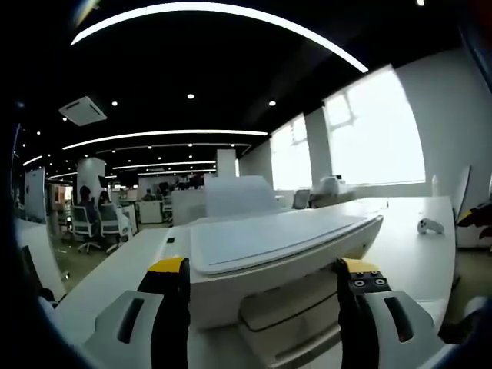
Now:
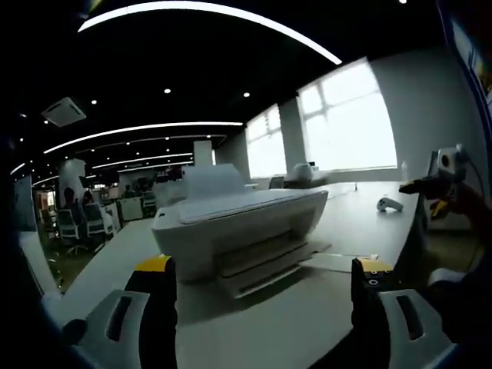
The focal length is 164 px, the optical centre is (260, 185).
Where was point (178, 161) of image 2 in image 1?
[201, 169]
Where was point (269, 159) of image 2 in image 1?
[294, 171]
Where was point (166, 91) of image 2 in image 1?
[189, 96]
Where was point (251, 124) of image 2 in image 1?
[276, 134]
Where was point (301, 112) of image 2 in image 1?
[328, 123]
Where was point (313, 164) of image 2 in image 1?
[340, 177]
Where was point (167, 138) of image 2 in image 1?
[190, 145]
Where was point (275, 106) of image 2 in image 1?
[301, 116]
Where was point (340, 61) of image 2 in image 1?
[366, 69]
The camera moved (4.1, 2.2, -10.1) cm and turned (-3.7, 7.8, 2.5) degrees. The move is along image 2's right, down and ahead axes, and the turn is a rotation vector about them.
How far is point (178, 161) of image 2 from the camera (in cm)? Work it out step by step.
In image 1: (201, 169)
Lens distortion: too large to triangulate
Depth ~ 507.8 cm
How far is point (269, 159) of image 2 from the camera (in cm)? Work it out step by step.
In image 1: (294, 171)
Lens distortion: small
Without the rotation = (294, 171) rotated by (3.7, -7.8, -2.5) degrees = (271, 160)
Shift in x = 271 - 269 = 2 px, too small to triangulate
Depth ~ 453.1 cm
